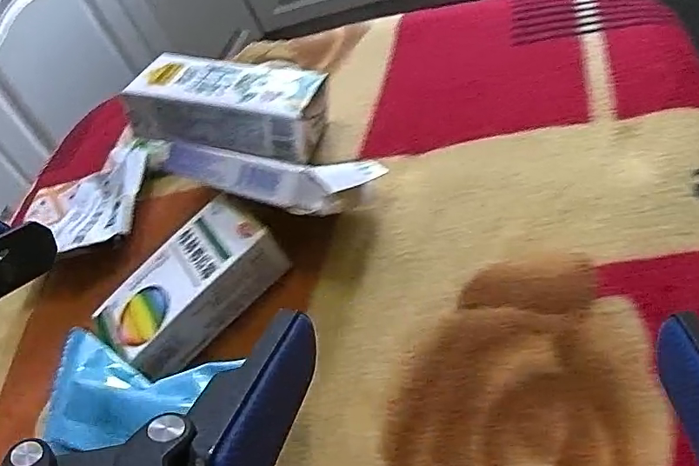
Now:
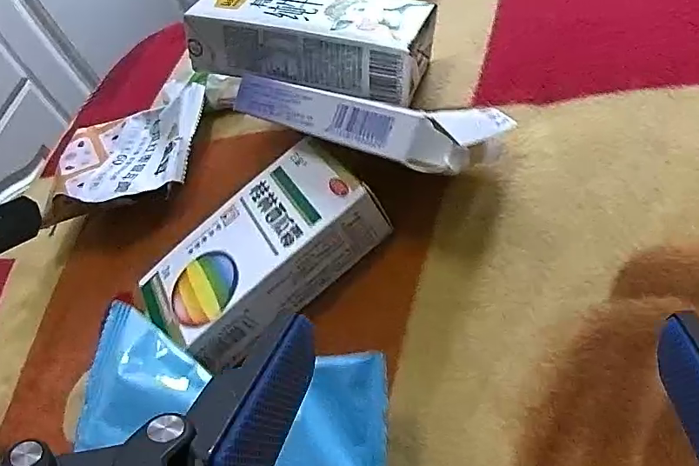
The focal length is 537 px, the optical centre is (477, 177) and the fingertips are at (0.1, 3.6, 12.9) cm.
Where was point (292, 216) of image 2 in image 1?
[209, 256]
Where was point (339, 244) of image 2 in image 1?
[247, 276]
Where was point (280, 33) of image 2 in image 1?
[199, 107]
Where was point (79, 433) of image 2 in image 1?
[47, 432]
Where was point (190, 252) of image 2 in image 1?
[133, 288]
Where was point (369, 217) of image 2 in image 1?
[271, 254]
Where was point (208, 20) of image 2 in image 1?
[141, 97]
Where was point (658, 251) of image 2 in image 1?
[499, 269]
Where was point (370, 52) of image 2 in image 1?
[270, 120]
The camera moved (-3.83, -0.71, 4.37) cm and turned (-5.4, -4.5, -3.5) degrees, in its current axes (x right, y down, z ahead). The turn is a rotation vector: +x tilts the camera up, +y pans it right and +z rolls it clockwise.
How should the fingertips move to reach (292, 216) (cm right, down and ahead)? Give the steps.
Match in image 1: (209, 256)
Lens distortion: too large to triangulate
Depth by eye: about 19.4 cm
Right of the camera: about -7.0 cm
Down from the camera: about 1.5 cm
Offset = (right, down, depth) - fingertips = (-7.0, 1.5, 19.4) - (0.1, 3.6, 12.9) = (-7.1, -2.1, 6.5) cm
Would closing now pinch that exact spot? no
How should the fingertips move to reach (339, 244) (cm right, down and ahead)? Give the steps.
Match in image 1: (247, 276)
Lens distortion: too large to triangulate
Depth by eye: about 19.6 cm
Right of the camera: about -5.2 cm
Down from the camera: about 2.5 cm
Offset = (right, down, depth) - fingertips = (-5.2, 2.5, 19.6) - (0.1, 3.6, 12.9) = (-5.3, -1.1, 6.7) cm
Would closing now pinch that exact spot? no
